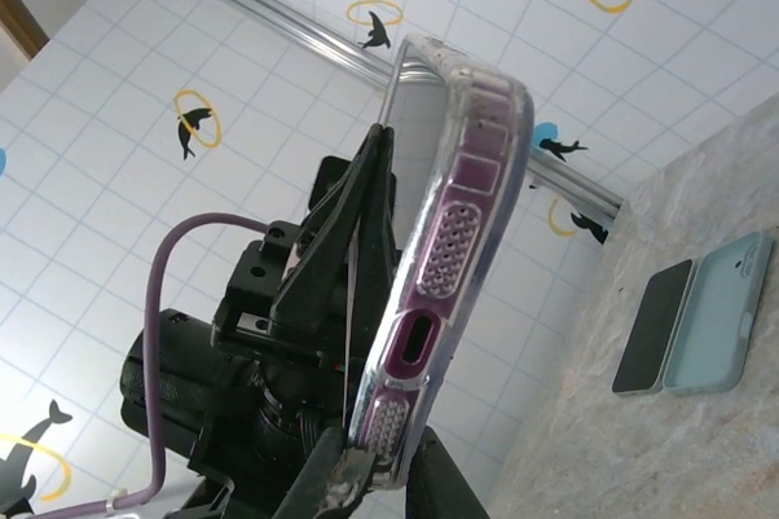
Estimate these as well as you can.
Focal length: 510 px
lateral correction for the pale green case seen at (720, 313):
right
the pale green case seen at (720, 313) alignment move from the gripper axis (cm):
right by 29.2 / down by 14.8
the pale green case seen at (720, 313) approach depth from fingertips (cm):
30.0
